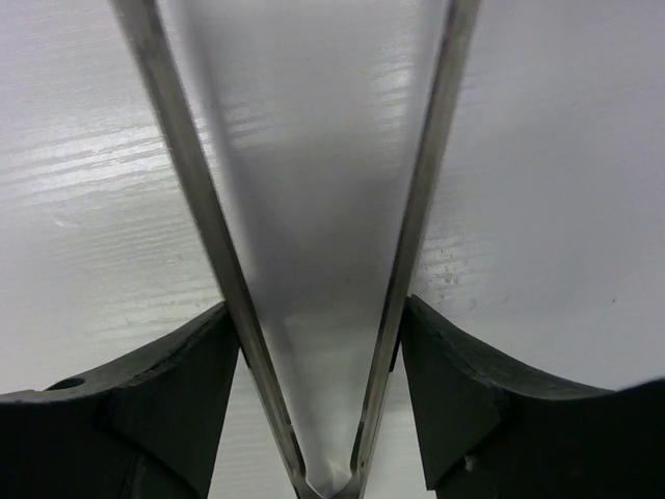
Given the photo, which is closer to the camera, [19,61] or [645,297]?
[19,61]

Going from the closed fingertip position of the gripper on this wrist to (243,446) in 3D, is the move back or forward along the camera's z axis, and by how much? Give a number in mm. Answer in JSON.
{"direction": "forward", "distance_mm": 22}

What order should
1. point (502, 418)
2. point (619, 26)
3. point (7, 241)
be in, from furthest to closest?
1. point (7, 241)
2. point (619, 26)
3. point (502, 418)

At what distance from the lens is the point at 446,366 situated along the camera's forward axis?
91 mm

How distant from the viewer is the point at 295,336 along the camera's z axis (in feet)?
0.50

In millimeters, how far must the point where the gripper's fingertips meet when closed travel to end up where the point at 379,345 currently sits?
28

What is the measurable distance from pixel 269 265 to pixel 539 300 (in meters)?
0.10

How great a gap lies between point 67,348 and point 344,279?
10.9 centimetres

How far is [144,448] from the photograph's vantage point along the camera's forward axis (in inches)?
2.97

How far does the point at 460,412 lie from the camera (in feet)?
0.26

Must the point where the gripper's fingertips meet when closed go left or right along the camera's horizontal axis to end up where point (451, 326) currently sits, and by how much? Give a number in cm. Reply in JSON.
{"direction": "right", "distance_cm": 3.7}

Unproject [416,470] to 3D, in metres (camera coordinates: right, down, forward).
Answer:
(0.035, 0.094, 0.176)

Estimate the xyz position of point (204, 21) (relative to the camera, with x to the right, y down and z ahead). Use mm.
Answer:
(-38, -67, 117)

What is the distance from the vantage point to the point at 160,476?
82 millimetres

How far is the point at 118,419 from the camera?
67 mm

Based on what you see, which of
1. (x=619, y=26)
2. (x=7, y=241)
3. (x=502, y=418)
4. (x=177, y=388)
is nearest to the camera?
(x=502, y=418)

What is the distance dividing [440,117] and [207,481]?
0.13 meters

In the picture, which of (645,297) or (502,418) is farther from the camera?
(645,297)

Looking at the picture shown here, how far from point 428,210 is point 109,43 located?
0.11 m

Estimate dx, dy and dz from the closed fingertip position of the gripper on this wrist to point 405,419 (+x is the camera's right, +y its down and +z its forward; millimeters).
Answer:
(34, 49, 18)

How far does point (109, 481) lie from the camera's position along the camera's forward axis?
67 millimetres

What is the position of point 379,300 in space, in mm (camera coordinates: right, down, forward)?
(16, 17, 148)

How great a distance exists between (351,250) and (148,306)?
77 millimetres

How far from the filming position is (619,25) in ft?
0.39

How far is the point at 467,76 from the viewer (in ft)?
0.41

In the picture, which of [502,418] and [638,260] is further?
[638,260]

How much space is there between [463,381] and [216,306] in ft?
0.27
